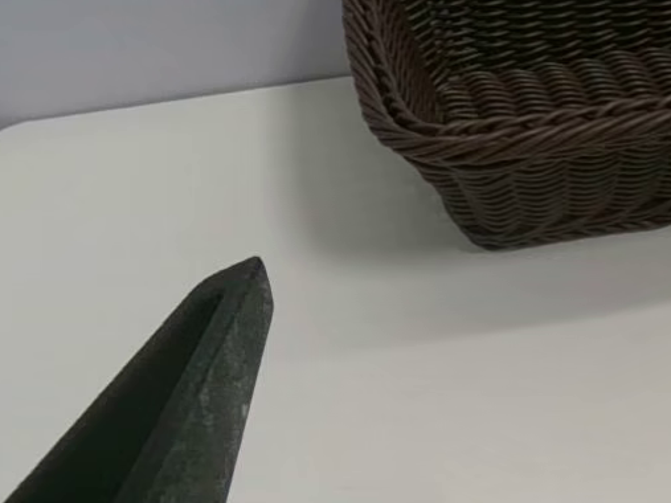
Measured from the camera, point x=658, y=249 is 39 cm away.
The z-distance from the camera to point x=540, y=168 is 34 cm.
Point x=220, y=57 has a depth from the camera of 53 cm.
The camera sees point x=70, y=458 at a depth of 9 cm.
